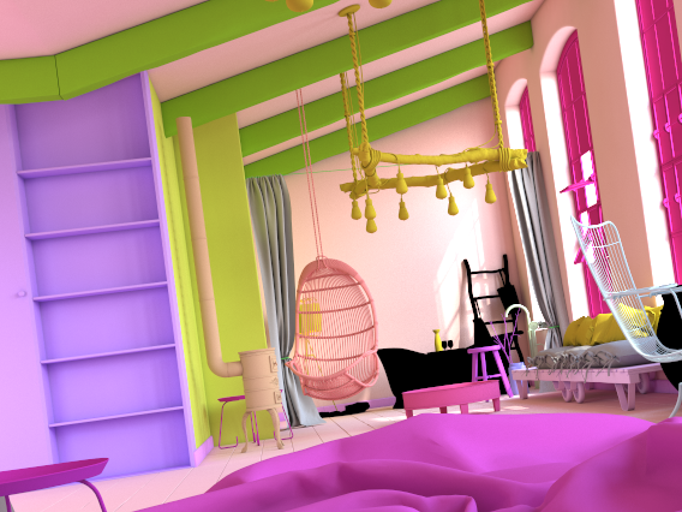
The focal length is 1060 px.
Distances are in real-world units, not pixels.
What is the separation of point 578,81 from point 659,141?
2269 millimetres

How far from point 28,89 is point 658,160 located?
201 inches

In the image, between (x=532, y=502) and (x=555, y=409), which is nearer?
(x=532, y=502)

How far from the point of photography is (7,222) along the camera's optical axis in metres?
8.08

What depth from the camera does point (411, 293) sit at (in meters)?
13.7

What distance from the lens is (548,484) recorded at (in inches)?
58.7

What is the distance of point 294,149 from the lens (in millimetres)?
13642

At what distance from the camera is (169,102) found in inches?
374

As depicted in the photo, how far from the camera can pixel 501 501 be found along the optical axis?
149cm

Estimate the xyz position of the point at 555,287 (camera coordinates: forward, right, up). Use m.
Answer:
(11.81, 2.40, -0.35)

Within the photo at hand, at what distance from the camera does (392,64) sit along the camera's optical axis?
11.4 m

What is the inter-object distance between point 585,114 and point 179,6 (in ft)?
16.6

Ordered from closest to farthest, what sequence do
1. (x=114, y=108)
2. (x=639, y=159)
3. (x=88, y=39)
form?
1. (x=88, y=39)
2. (x=114, y=108)
3. (x=639, y=159)

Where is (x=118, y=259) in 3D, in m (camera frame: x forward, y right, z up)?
(8.35, -1.70, -0.03)

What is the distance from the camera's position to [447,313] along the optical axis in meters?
13.7

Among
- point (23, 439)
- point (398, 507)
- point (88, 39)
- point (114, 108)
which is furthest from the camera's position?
point (114, 108)

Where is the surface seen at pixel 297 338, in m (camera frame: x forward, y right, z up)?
(10.13, -0.41, -0.78)

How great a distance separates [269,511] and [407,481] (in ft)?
0.74

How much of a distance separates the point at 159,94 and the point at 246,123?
227 centimetres

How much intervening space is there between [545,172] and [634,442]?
10.8m

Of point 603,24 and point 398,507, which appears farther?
point 603,24

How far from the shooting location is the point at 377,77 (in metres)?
11.7

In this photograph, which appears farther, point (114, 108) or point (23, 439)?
point (114, 108)
